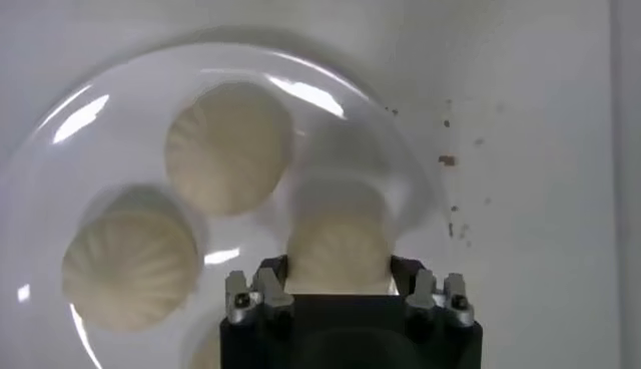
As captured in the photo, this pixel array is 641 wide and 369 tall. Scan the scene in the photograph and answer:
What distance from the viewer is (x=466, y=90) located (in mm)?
285

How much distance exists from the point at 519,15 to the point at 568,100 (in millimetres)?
88

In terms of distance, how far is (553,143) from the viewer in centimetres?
29.3

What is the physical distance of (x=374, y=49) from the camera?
0.28m

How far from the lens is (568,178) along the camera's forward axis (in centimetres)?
29.5

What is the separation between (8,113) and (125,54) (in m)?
0.10

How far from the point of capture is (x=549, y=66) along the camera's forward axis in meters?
0.29

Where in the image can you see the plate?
[59,130]

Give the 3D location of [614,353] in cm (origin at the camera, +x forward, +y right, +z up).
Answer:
(30.1, 26.8, -15.4)

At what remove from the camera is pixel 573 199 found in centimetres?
29.6

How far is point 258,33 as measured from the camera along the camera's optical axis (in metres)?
0.27

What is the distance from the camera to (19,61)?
0.25 meters

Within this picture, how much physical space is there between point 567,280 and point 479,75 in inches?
7.97

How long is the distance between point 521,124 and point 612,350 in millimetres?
224

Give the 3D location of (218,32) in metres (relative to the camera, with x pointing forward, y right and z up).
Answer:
(0.267, -0.086, 0.125)

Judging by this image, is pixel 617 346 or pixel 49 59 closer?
pixel 49 59
